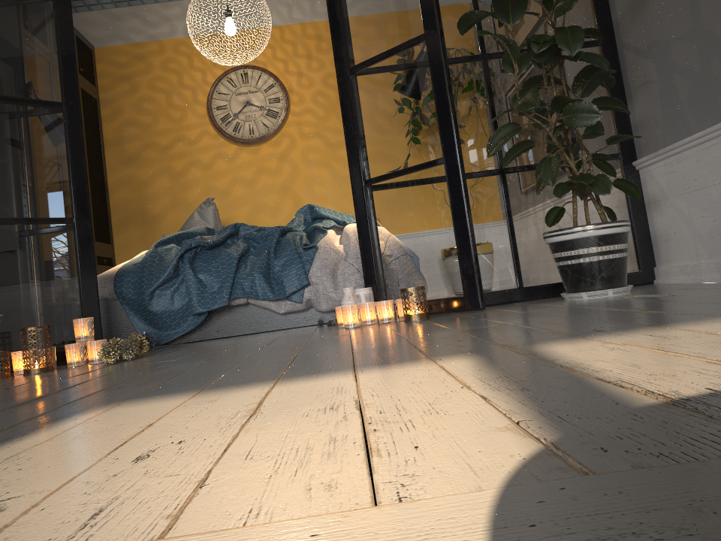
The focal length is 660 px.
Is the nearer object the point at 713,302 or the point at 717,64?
the point at 713,302

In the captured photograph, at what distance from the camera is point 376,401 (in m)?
0.95

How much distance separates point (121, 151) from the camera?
5.82 meters

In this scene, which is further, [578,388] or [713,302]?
[713,302]

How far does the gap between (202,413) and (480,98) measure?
2557 mm

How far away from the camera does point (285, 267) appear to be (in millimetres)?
3532

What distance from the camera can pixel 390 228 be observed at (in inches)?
121

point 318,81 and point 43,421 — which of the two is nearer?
point 43,421

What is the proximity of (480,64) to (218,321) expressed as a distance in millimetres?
1929

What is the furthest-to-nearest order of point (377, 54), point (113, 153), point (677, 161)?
point (113, 153) > point (377, 54) > point (677, 161)

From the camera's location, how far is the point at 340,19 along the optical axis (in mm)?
3173

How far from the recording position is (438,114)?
111 inches

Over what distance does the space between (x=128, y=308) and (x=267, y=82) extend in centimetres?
296

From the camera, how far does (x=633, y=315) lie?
1.72 meters

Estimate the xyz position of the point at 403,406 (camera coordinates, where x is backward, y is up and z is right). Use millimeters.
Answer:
(-885, -178, 56)

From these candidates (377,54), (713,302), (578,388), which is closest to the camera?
(578,388)

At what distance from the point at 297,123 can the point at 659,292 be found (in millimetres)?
4017

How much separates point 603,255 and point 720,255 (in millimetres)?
461

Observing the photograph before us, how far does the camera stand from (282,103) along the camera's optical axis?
583 centimetres

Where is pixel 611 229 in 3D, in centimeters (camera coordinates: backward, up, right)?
(-265, 16, 100)

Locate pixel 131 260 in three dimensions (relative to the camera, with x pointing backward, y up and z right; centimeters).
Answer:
(-380, 6, -131)

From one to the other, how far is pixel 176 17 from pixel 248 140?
1.32 m

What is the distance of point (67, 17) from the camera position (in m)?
3.16
